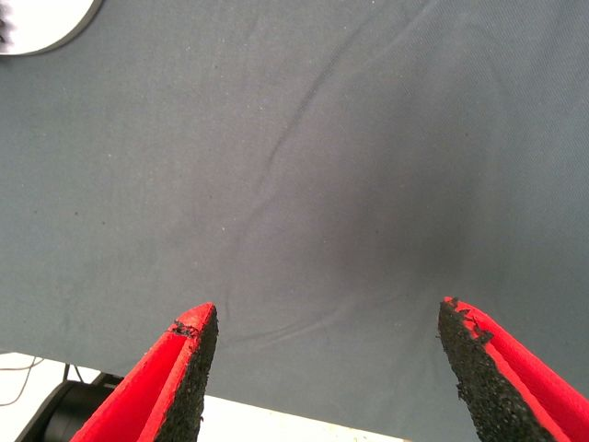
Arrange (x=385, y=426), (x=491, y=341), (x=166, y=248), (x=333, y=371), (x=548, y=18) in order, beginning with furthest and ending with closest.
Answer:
(x=385, y=426)
(x=333, y=371)
(x=166, y=248)
(x=548, y=18)
(x=491, y=341)

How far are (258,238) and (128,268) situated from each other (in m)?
0.101

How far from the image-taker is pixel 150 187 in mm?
237

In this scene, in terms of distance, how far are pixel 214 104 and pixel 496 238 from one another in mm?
209

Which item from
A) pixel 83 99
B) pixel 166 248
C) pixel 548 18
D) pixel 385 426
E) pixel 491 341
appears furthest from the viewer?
pixel 385 426

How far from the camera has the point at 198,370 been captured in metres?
0.076

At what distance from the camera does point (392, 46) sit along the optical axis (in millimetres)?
204

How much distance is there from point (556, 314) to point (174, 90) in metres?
0.314

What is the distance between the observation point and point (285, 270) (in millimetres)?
259

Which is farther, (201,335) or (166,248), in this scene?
(166,248)

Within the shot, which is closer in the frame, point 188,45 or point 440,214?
point 188,45

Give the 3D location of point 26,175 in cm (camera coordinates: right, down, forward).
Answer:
(-18.5, -2.8, 23.6)

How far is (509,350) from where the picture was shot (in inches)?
2.83

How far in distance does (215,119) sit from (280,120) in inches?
1.59

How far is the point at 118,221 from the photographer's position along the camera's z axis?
9.71 inches

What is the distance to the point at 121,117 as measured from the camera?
0.221 meters

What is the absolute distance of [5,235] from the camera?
25.2 centimetres

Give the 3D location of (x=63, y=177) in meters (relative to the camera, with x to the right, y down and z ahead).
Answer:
(-0.160, -0.026, 0.236)

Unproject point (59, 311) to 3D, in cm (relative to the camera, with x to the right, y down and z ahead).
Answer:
(-19.1, 7.6, 27.7)

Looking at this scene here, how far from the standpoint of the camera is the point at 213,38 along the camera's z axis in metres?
0.204

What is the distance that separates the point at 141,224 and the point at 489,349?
232 mm

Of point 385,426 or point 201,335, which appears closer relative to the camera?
point 201,335

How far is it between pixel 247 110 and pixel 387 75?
8.8 centimetres
